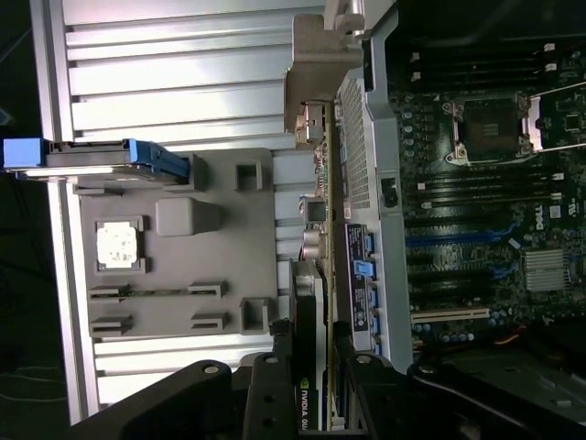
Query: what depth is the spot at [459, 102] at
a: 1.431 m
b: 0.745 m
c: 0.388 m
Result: c: 0.388 m
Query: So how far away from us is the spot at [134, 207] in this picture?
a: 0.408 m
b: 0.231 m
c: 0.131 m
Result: a: 0.408 m
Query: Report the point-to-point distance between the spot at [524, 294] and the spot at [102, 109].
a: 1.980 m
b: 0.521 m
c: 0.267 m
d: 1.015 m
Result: b: 0.521 m
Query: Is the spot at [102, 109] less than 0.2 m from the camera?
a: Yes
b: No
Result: b: No
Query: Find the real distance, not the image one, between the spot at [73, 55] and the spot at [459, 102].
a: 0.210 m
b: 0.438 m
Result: b: 0.438 m
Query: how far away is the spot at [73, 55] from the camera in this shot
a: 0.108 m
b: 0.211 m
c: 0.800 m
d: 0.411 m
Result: d: 0.411 m
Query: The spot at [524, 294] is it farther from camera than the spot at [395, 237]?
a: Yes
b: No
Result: a: Yes
